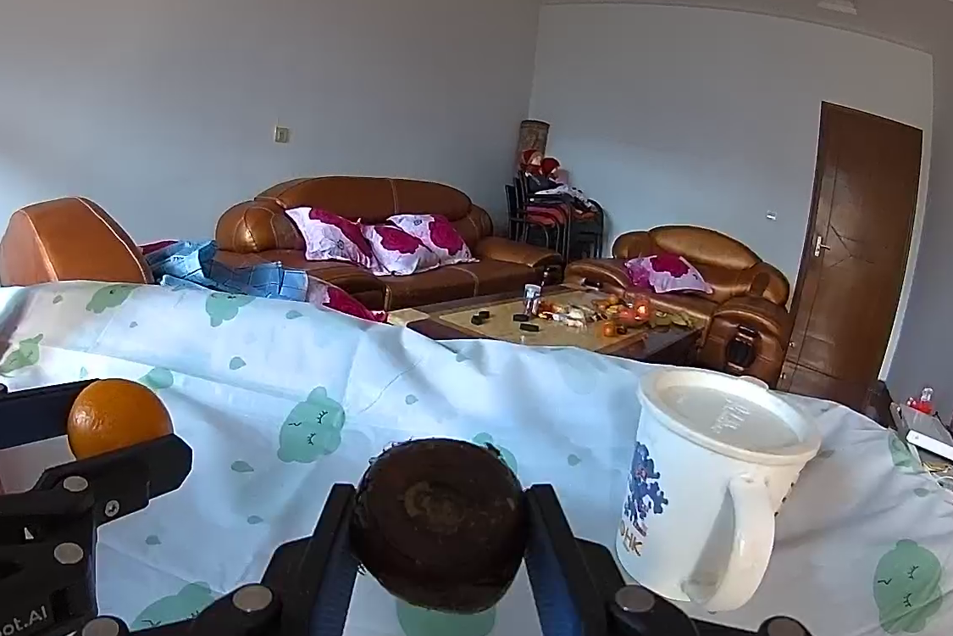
If a scanner moves across this frame right to left, which of the orange seen at (114, 414) or the dark brown round fruit seen at (439, 521) gets scanned earlier?
Answer:
The dark brown round fruit
If I drag the orange seen at (114, 414) straight away from the white mug, which way does it move in the image, right or left?
Answer:
Left
Suppose the white mug is dragged straight away from the dark brown round fruit seen at (439, 521). Which way does it move in the camera's view, left or right?
Answer:
Right
Would the camera flash's light be stronger by the time it reached the dark brown round fruit seen at (439, 521) than at the white mug?
Answer:
Yes
With equal real widths, which would appear narrower in the image: the white mug or the dark brown round fruit seen at (439, 521)?
Answer:
The white mug
